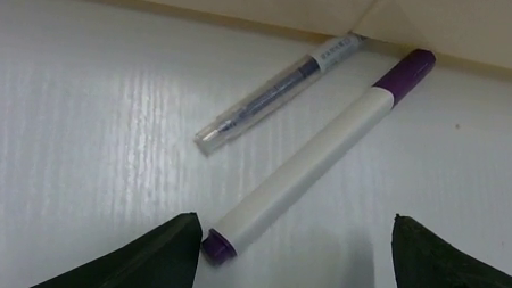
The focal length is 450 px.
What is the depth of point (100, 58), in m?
0.151
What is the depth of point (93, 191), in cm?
14.4
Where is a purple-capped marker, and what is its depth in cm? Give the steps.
Pixel: (257, 211)
Edge pixels: (307, 142), (330, 167)
Apparent size = √((330 - 307)² + (167 - 142)²) = 34 px
Physical size ≈ 1.3 cm
Distance = focal length · physical size / apparent size = 450 · 1.3 / 34 = 17.2 cm
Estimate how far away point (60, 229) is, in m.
0.139
